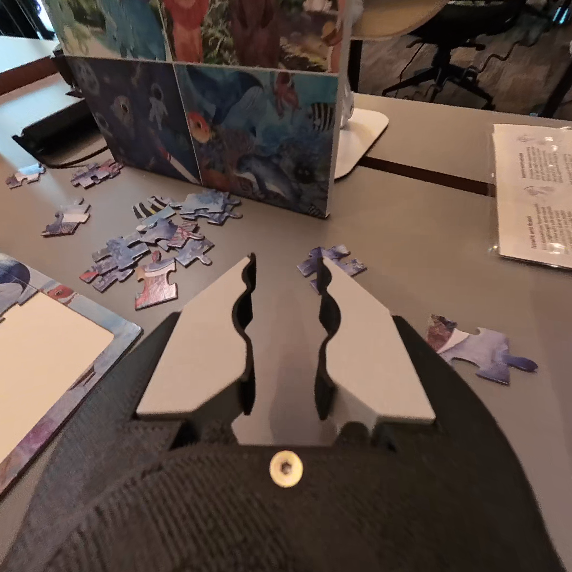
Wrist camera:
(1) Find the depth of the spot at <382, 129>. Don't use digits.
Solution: Thirteen inches.
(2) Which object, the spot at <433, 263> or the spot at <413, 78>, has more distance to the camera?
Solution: The spot at <413, 78>.
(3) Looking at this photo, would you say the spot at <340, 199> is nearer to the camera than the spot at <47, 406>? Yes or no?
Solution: No.
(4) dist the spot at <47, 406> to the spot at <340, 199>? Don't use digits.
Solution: Eleven inches.
